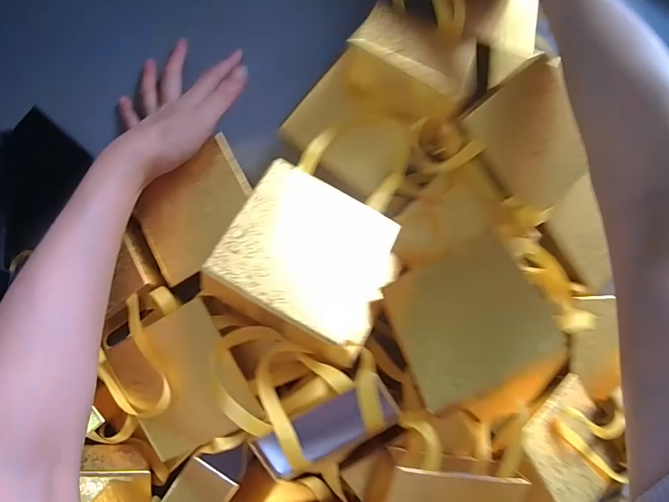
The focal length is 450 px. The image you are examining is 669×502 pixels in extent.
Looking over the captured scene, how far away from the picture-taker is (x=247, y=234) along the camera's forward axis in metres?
0.26

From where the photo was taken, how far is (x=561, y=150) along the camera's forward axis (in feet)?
1.02

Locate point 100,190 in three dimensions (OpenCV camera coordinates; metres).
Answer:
(-0.149, -0.038, 0.258)

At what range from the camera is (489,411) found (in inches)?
11.73

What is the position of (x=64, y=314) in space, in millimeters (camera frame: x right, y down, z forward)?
(-145, 36, 211)

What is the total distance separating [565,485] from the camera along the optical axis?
25.8 centimetres

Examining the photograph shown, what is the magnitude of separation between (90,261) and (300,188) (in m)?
0.14

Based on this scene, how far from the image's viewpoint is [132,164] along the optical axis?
28.0 cm

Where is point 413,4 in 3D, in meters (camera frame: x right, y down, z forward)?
(0.074, -0.222, 0.361)

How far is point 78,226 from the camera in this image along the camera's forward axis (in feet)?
0.78

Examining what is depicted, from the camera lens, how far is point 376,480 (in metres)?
0.28

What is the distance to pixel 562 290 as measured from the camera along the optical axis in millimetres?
322

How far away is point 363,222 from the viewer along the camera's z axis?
285 millimetres
